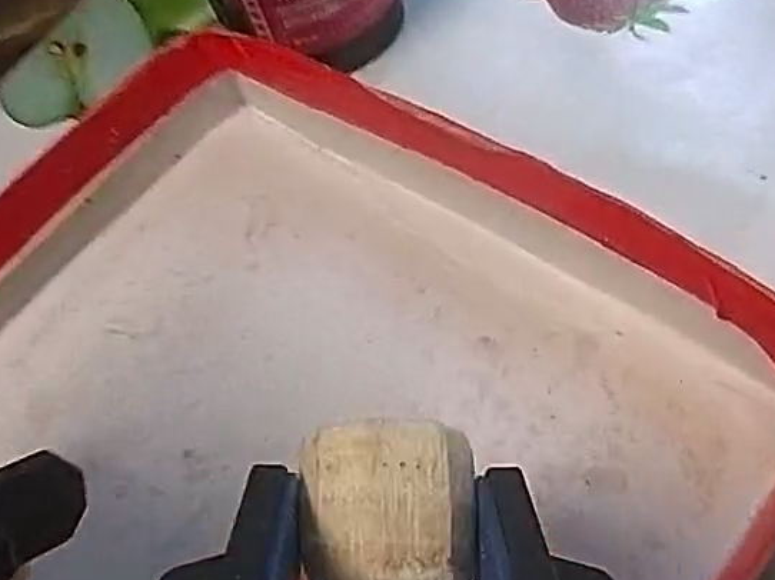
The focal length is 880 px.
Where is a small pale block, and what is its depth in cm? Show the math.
Position in the image: (383, 485)
Endpoints: (300, 508), (472, 508)
Span in the image = 472 − 300 = 172 px
Actual span ≈ 2.3 cm
Distance = focal length × actual span / span in the image = 880 × 2.3 / 172 = 11.8 cm
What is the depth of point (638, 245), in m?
0.177
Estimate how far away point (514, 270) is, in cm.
20.7
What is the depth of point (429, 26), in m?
0.275
